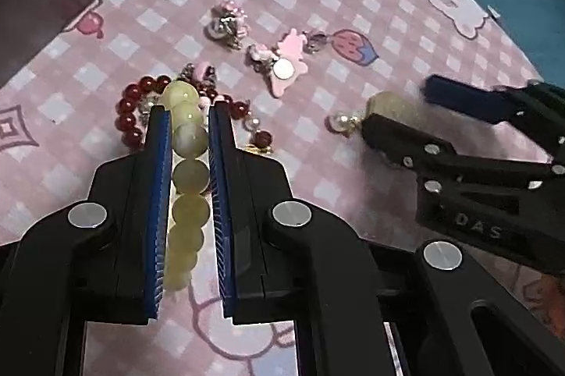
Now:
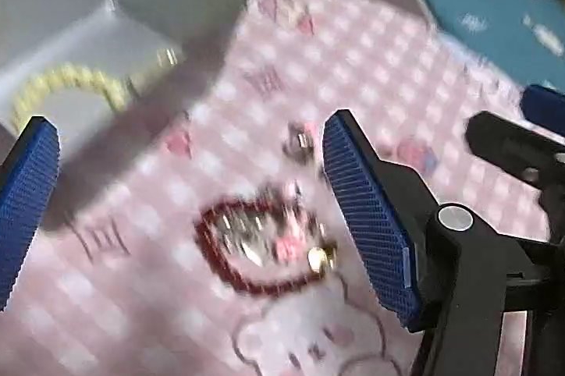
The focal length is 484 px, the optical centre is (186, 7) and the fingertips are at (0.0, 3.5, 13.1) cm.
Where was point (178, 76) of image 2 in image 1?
out of view
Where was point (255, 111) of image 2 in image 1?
out of view
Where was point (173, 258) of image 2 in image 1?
[85, 149]
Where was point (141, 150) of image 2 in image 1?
[52, 36]
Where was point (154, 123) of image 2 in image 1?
[65, 8]
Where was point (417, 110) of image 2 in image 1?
[353, 1]
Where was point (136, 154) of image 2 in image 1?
[46, 40]
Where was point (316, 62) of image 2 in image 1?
out of view
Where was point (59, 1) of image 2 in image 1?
out of view
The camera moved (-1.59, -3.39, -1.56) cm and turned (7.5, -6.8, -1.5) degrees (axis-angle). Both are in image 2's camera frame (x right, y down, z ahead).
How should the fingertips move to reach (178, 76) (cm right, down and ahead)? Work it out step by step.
In image 1: out of view, so can't triangulate
Depth: about 21.9 cm
Right of the camera = (x - centre x) * depth / focal length = (178 - 186) * 21.9 / 484 = -0.4 cm
Down from the camera = (y - centre y) * depth / focal length = (76 - 7) * 21.9 / 484 = 3.1 cm
Offset = (right, down, depth) - fingertips = (-0.4, 3.1, 21.9) - (0.0, 3.5, 13.1) = (-0.4, -0.4, 8.8) cm
If I closed now, would that point be between the fingertips? no
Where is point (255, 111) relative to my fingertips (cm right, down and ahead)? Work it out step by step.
In image 1: out of view, so can't triangulate
Depth: about 28.3 cm
Right of the camera = (x - centre x) * depth / focal length = (255 - 186) * 28.3 / 484 = 4.0 cm
Down from the camera = (y - centre y) * depth / focal length = (111 - 7) * 28.3 / 484 = 6.1 cm
Offset = (right, down, depth) - fingertips = (4.0, 6.1, 28.3) - (0.0, 3.5, 13.1) = (4.0, 2.6, 15.2) cm
If I closed now, would that point be between the fingertips? no
